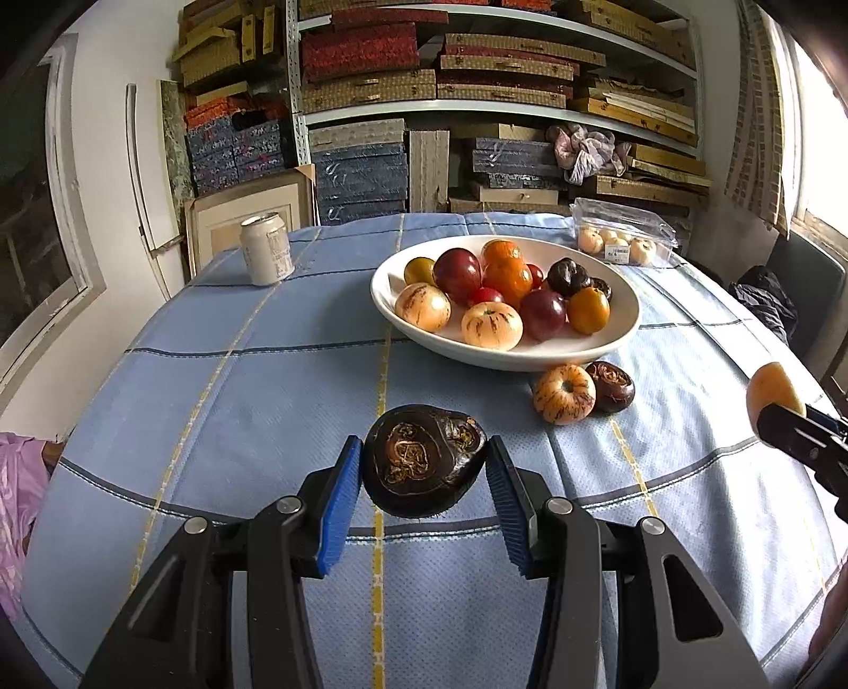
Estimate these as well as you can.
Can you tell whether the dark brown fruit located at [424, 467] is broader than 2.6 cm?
Yes
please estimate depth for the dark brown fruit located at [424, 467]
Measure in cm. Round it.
11 cm
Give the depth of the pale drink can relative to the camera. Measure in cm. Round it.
36 cm
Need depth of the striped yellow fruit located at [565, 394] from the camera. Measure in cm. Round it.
18 cm
